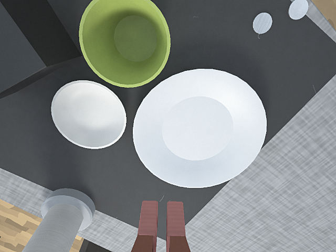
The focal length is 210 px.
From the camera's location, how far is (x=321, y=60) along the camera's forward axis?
274 mm

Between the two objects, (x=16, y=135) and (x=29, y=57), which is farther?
(x=16, y=135)

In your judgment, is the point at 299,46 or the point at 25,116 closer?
the point at 299,46

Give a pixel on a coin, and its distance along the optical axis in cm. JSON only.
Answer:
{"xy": [262, 23], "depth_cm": 25.3}

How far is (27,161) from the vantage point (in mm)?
339

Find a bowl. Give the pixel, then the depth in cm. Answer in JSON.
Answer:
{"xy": [89, 114], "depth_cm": 30.1}

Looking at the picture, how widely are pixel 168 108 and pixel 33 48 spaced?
0.170 m

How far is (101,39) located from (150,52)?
64mm

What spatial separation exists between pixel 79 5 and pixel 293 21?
10.29 inches

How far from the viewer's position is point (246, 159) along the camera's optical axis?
316 millimetres

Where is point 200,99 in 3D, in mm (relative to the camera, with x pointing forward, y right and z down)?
(292, 46, -37)

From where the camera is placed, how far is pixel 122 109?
280mm

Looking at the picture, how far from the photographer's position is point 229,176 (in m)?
0.328

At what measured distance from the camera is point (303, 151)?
0.334 m

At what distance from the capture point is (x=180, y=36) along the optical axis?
0.261m

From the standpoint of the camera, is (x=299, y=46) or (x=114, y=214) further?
(x=114, y=214)

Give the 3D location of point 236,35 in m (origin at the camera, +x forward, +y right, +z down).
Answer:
(0.261, 0.087, -0.114)

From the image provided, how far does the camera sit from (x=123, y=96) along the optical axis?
29.4cm

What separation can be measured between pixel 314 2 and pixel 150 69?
1.233m

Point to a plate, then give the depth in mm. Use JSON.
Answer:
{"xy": [199, 128], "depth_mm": 311}

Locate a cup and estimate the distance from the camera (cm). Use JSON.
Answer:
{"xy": [125, 40], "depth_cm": 25.9}
